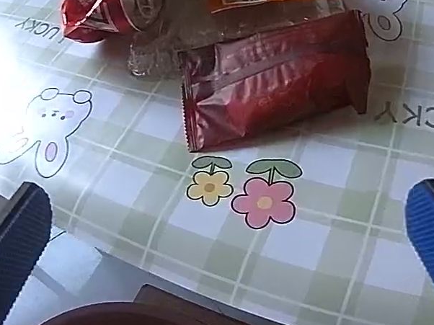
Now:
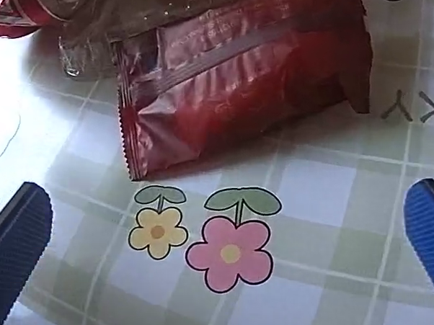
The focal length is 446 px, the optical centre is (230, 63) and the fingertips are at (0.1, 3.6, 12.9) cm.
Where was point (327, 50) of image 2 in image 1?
[340, 67]
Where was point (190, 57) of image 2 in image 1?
[242, 65]
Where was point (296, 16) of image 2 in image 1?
[320, 43]
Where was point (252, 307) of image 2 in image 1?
[279, 239]
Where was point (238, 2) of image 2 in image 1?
[279, 30]
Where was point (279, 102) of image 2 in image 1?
[304, 100]
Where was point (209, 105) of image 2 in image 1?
[254, 100]
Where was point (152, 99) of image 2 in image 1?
[209, 94]
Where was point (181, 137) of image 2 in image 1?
[231, 122]
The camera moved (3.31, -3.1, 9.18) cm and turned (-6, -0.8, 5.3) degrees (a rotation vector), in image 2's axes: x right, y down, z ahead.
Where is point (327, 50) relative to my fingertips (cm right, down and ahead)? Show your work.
In image 1: (340, 67)
Lens distortion: small
Corrected for the turn = (340, 67) rotated by (6, 0.8, -5.3) degrees = (345, 10)
Disparity in y = 10 - 50 = -40 px
Pixels from centre = 10 - 63 = -53 px
Depth = (focal length * move down - pixels from centre * move ahead) / disparity = (446 * (-3.1) - (-53) * 9.18) / (-40) = (-1382.6 - (-486.54)) / (-40) = -896.06 / (-40) = 22.4 cm
Right of the camera: about 5.0 cm
Down from the camera: about -0.7 cm
Offset = (right, down, depth) - fingertips = (5.0, -0.7, 22.4) - (0.1, 3.6, 12.9) = (4.9, -4.3, 9.5) cm
Between the fingers? no
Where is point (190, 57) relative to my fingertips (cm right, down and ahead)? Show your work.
In image 1: (242, 65)
Lens distortion: small
Corrected for the turn = (242, 65) rotated by (6, 0.8, -5.3) degrees = (246, 17)
Disparity in x = 246 - 190 = 56 px
Pixels from centre = 246 - 230 = 16 px
Depth = (focal length * move right - pixels from centre * move ahead) / disparity = (446 * 3.31 - 16 * 9.18) / 56 = (1476.26 - 146.88) / 56 = 1329.38 / 56 = 23.7 cm
Right of the camera = (x - centre x) * depth / focal length = (190 - 230) * 23.7 / 446 = -2.1 cm
Down from the camera = (y - centre y) * depth / focal length = (57 - 63) * 23.7 / 446 = -0.3 cm
Offset = (right, down, depth) - fingertips = (-2.1, -0.3, 23.7) - (0.1, 3.6, 12.9) = (-2.2, -3.9, 10.8) cm
Between the fingers? no
